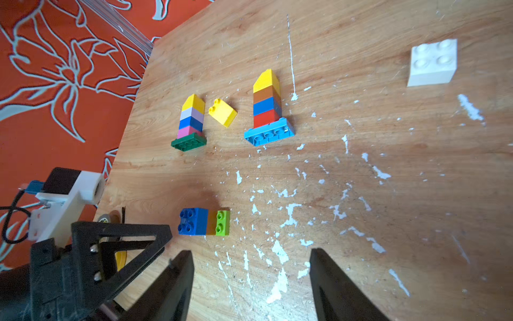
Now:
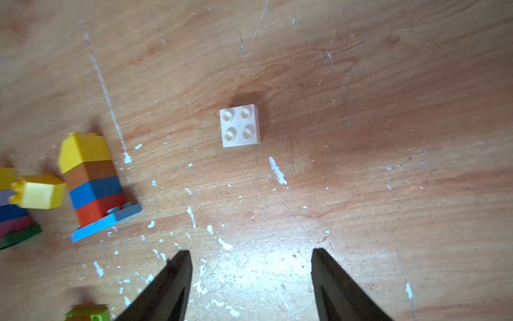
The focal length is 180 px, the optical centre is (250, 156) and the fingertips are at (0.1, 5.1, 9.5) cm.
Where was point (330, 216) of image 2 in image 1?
out of view
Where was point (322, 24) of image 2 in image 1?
out of view
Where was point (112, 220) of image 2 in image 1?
[283, 123]
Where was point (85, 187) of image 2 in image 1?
[269, 100]
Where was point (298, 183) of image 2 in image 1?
[501, 120]
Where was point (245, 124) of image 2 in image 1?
[442, 55]
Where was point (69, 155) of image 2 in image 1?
[264, 79]
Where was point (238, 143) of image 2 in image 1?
[431, 69]
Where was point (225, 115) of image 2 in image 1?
[417, 50]
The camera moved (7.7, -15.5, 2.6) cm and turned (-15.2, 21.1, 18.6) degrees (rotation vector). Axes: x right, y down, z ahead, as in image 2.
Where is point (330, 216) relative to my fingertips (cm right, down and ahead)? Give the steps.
Same point in image 1: out of view, so can't triangulate
Depth by eye ≈ 16.2 cm
Right of the camera ≈ 7.2 cm
Down from the camera ≈ 5.0 cm
From the fingertips = (right, down, depth) - fingertips = (7.2, 5.0, 16.2) - (0.1, 5.1, 9.5) = (7.1, -0.1, 6.7) cm
If I closed now, would that point be between the fingertips? no
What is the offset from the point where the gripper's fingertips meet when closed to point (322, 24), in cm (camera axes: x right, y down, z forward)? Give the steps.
Same point in image 1: out of view, so can't triangulate
Depth by eye ≈ 15.8 cm
Right of the camera ≈ 6.4 cm
Down from the camera ≈ -10.8 cm
From the fingertips = (right, down, depth) - fingertips = (6.4, -10.8, 15.8) - (0.1, 5.1, 9.5) = (6.3, -15.9, 6.3) cm
If I closed now, would that point be between the fingertips? no
